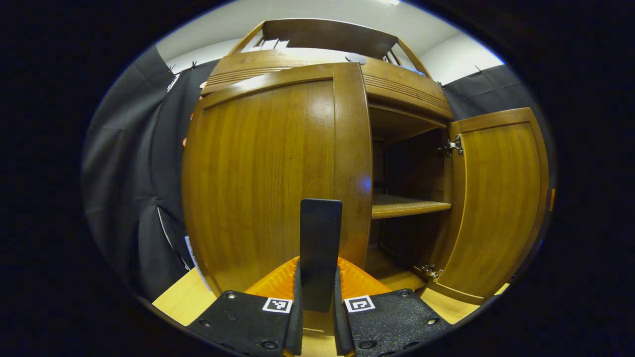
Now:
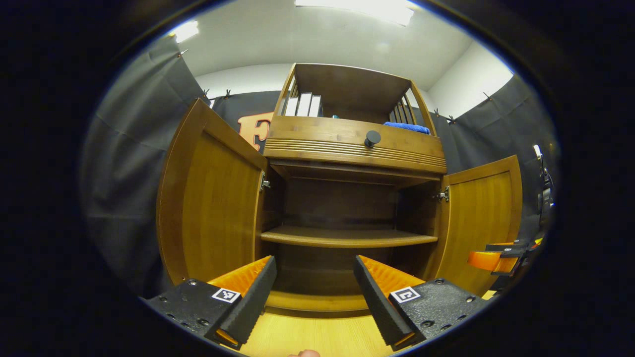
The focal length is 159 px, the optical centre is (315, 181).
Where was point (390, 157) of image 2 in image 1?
[382, 87]
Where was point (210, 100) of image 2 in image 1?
[175, 74]
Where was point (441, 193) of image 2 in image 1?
[451, 143]
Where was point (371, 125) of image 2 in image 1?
[351, 54]
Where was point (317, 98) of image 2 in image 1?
[284, 42]
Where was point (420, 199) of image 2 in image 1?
[418, 155]
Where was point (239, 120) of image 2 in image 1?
[200, 85]
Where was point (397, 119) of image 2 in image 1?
hidden
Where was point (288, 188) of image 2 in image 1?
hidden
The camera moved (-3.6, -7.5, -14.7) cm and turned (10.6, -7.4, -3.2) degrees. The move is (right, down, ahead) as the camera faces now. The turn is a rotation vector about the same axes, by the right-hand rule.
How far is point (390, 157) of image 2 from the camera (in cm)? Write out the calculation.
Same point in image 1: (382, 87)
Lens distortion: too large to triangulate
Depth ~ 39.1 cm
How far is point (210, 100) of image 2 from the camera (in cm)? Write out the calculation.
Same point in image 1: (175, 74)
Lens distortion: too large to triangulate
Depth ~ 93.7 cm
